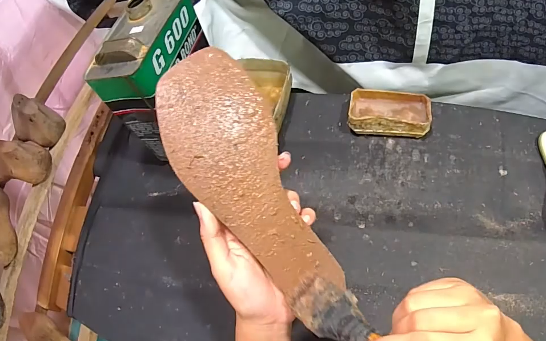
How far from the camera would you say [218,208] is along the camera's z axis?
26.5 cm

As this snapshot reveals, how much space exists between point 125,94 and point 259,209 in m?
0.271

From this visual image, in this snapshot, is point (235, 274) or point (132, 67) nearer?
point (235, 274)

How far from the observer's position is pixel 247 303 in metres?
0.259

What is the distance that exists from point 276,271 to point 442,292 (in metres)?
0.131

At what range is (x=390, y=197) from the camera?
51.9 centimetres

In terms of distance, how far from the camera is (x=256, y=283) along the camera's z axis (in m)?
0.264

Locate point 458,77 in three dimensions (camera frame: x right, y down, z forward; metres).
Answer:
(0.390, -0.217, 0.679)

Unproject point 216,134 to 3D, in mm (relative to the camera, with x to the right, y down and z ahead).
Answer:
(-44, -28, 268)

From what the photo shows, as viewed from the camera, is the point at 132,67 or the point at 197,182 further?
the point at 132,67

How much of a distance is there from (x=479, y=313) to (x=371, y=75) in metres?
0.626

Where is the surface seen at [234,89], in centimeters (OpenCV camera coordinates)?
(-3.2, -6.4, 27.9)

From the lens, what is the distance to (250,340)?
0.277 m

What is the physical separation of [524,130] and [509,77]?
0.249 metres

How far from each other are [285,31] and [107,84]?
462mm

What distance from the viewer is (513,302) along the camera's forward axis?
1.215 feet

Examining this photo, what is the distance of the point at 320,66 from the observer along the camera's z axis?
857 millimetres

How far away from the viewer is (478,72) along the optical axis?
659 millimetres

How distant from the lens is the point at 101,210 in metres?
0.614

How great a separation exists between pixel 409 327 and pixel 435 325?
0.052 ft
